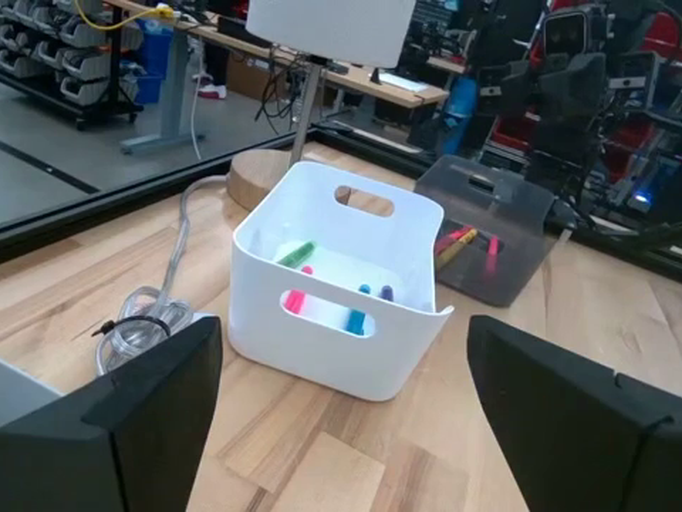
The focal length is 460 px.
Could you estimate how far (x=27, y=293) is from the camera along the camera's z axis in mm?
294

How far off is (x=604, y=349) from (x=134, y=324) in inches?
16.20

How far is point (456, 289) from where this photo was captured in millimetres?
465

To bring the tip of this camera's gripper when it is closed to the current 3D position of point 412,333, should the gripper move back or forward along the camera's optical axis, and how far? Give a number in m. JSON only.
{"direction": "forward", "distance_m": 0.156}

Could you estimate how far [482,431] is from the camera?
0.309 m

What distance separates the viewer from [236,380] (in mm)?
284

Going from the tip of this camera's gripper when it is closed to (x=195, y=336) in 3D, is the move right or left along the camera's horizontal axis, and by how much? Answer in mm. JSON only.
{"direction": "left", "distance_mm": 31}

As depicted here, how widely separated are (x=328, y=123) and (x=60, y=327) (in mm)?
647

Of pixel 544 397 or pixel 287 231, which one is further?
pixel 287 231

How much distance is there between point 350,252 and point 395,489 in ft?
0.710

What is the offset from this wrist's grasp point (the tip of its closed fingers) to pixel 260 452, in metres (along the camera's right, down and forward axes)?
(-0.046, 0.087, 0.137)

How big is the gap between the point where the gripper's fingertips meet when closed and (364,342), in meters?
0.167

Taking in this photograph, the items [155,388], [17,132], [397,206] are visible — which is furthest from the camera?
[17,132]

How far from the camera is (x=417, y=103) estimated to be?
2.016m

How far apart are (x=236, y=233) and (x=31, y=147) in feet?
9.049

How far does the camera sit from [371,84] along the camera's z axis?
2.042 m

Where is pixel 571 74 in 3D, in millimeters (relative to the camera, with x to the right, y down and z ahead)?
(235, -186, 488)

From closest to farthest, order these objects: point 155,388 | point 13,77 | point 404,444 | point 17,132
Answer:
point 155,388
point 404,444
point 17,132
point 13,77

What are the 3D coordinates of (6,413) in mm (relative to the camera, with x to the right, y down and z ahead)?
(-147, 69, 190)

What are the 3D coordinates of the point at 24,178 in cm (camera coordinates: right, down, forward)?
(-153.4, -37.6, 211.1)

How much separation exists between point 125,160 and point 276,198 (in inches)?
102.52

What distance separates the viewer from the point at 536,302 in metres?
0.489

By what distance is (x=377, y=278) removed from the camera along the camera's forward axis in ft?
1.389

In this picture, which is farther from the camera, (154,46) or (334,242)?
(154,46)

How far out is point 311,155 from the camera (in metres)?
0.720

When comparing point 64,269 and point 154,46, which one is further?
point 154,46

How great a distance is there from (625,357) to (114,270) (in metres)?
0.456
